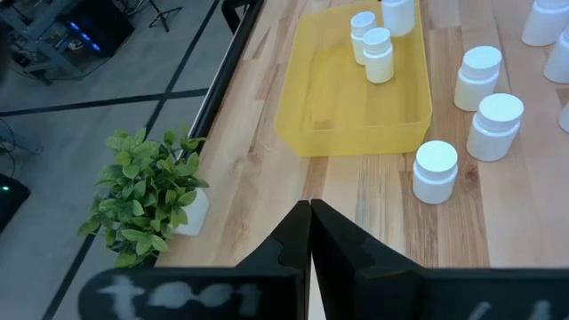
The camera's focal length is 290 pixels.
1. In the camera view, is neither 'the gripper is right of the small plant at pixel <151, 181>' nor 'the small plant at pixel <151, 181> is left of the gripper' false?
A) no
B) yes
B) yes
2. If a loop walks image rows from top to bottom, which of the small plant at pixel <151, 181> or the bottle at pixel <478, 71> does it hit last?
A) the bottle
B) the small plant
B) the small plant
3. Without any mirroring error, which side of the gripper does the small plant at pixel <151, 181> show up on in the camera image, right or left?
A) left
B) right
A) left
